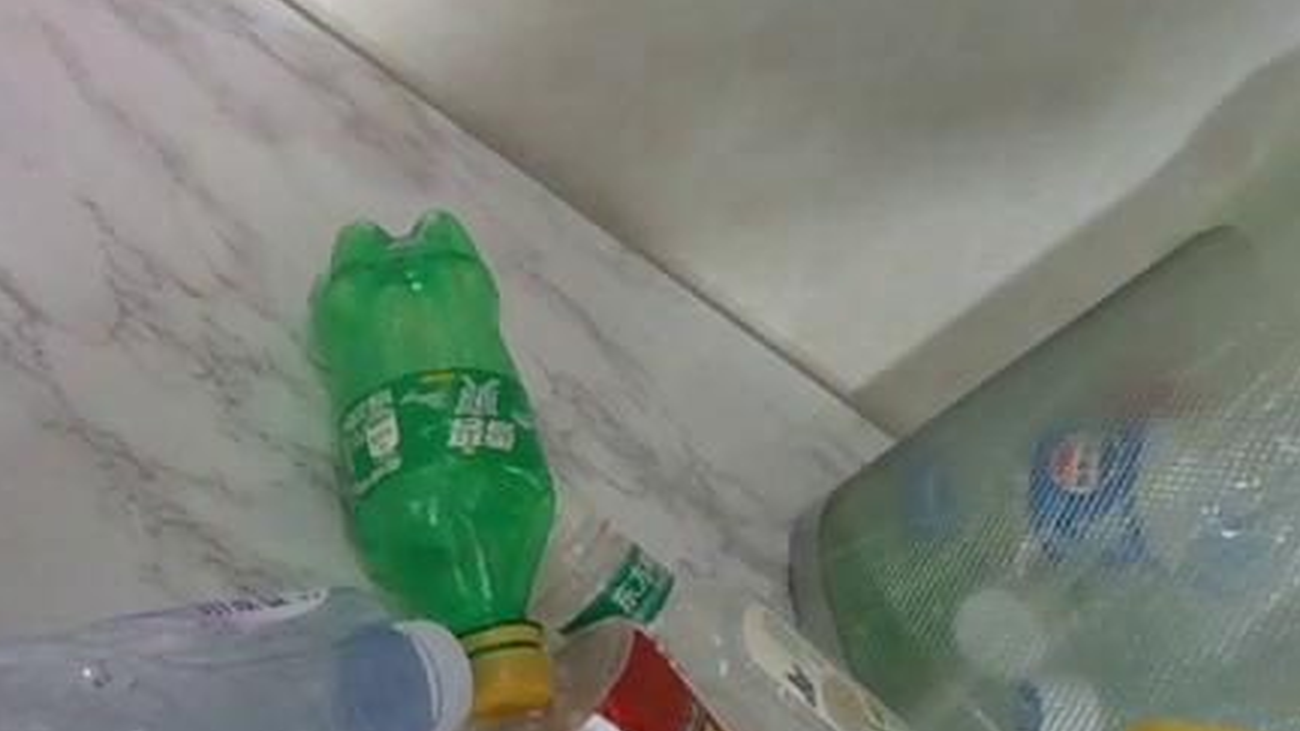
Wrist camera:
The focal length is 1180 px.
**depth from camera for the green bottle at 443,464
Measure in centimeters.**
Its depth is about 33.4 centimetres.

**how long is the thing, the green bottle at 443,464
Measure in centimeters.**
My estimate is 15.0 centimetres.

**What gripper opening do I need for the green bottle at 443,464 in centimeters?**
roughly 5.8 centimetres

